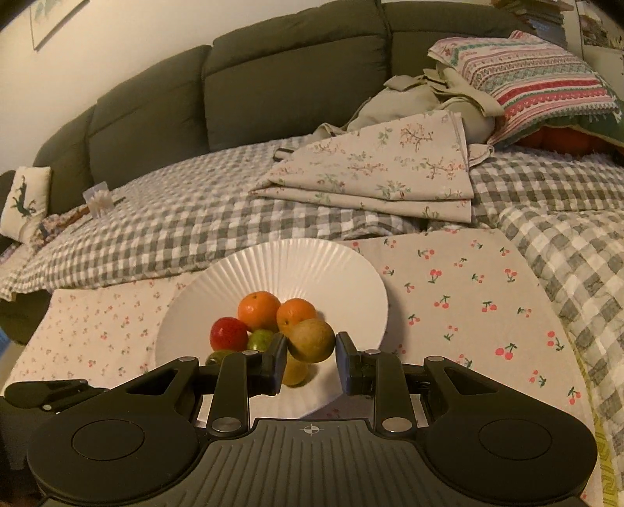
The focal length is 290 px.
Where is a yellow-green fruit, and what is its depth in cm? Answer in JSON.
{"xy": [312, 338], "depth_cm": 13.3}
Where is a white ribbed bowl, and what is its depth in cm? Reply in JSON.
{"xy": [321, 272], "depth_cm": 29.1}
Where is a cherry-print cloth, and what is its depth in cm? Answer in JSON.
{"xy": [467, 300], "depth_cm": 23.3}
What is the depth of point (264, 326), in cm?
25.4
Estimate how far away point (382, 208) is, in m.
0.342
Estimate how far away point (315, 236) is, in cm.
35.3
